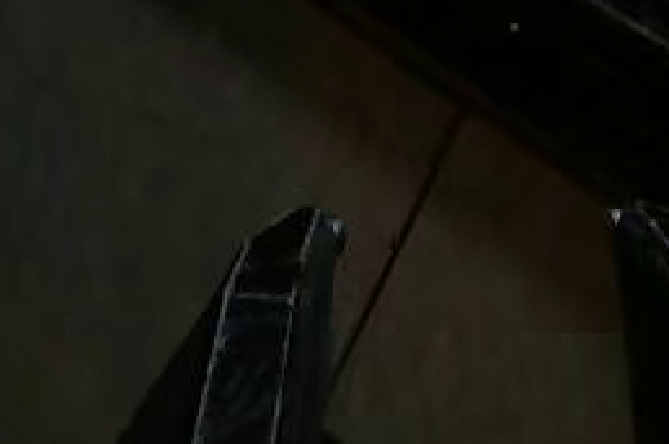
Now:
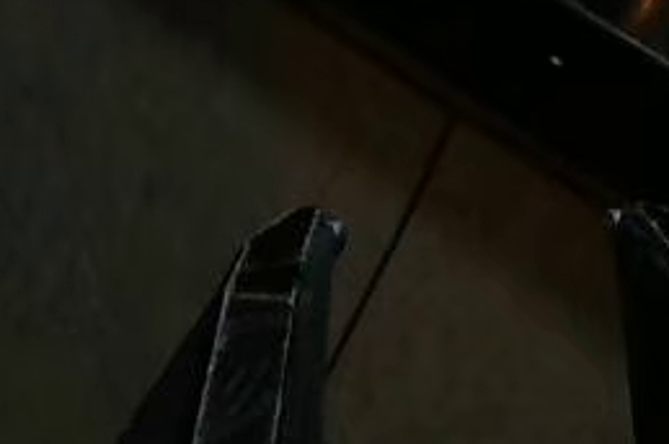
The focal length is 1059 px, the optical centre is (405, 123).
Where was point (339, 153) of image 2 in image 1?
[349, 145]
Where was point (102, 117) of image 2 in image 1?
[115, 108]
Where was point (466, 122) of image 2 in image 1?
[475, 114]
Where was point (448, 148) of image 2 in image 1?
[457, 141]
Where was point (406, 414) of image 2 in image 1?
[419, 412]
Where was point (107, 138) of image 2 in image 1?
[121, 128]
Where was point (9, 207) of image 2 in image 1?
[28, 198]
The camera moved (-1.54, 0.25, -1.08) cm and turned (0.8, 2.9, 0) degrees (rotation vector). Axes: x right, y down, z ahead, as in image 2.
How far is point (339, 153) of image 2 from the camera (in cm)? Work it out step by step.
Same point in image 1: (349, 145)
Lens distortion: small
Corrected for the turn = (349, 145) rotated by (-0.8, -2.9, 0) degrees = (295, 160)
Shift in x = 295 - 339 = -44 px
Pixels from centre = 295 - 405 = -110 px
Depth = (focal length * move right - pixels from centre * move ahead) / shift = (1059 * (-1.54) - (-110) * (-1.08)) / (-44) = (-1630.86 - 118.8) / (-44) = -1749.66 / (-44) = 39.8 cm
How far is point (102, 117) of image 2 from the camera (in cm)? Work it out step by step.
Same point in image 1: (115, 108)
Lens distortion: small
Corrected for the turn = (115, 108) rotated by (-0.8, -2.9, 0) degrees = (57, 123)
Shift in x = 57 - 102 = -45 px
Pixels from centre = 57 - 405 = -348 px
Depth = (focal length * move right - pixels from centre * move ahead) / shift = (1059 * (-1.54) - (-348) * (-1.08)) / (-45) = (-1630.86 - 375.84) / (-45) = -2006.7 / (-45) = 44.6 cm
